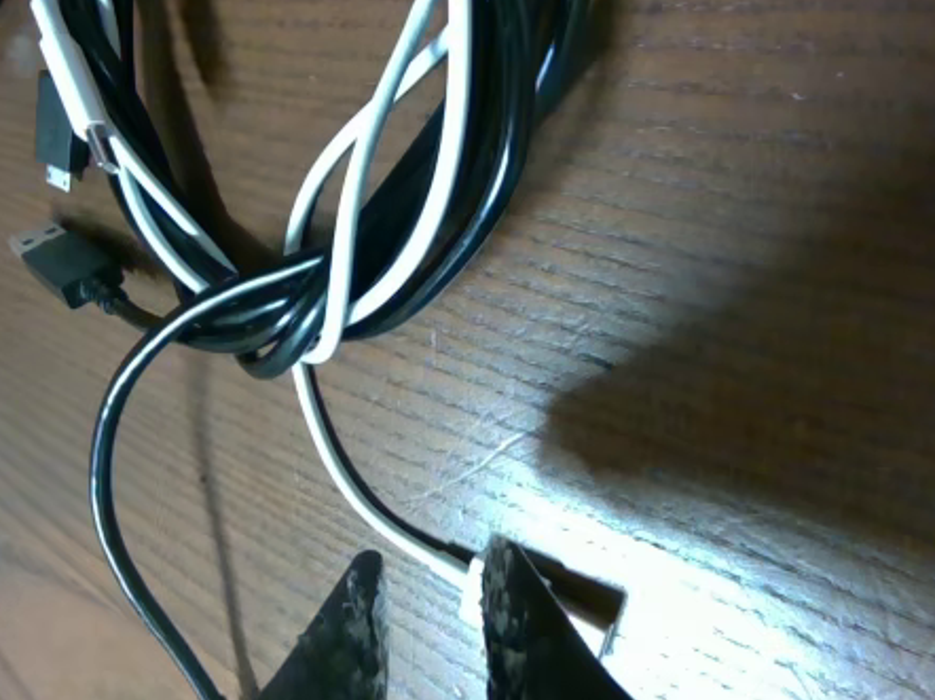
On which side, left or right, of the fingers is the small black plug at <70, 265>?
My answer: left.
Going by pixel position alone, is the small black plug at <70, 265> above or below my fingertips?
The small black plug at <70, 265> appears above the fingertips in the image.
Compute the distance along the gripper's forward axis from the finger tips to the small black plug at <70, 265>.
Looks like 80 mm.
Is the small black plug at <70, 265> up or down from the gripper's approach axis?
It's up in the gripper's frame.
